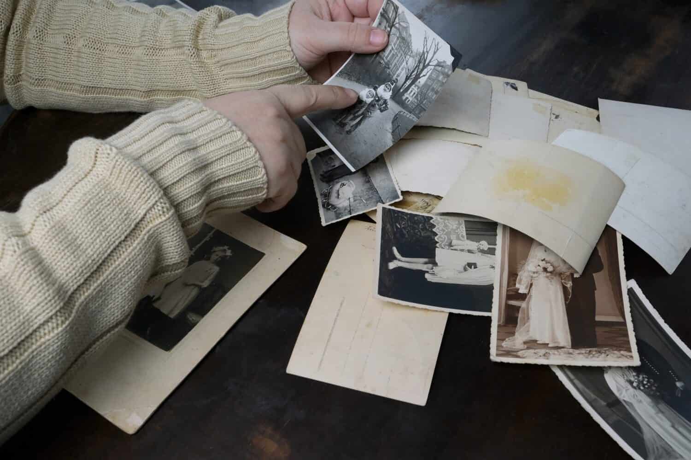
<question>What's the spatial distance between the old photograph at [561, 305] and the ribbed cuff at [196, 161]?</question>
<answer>~24.6 cm</answer>
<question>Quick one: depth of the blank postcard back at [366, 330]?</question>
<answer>~45.2 cm</answer>
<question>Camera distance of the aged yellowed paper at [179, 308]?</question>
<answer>~45.8 cm</answer>
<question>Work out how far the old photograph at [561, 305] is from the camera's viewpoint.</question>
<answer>~45.7 cm</answer>
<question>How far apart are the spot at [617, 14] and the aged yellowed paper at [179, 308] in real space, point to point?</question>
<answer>~48.7 cm</answer>
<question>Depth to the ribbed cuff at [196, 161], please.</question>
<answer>~43.4 cm</answer>
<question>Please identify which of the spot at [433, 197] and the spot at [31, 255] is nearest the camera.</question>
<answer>The spot at [31, 255]</answer>
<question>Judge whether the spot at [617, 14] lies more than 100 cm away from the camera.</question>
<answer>No</answer>
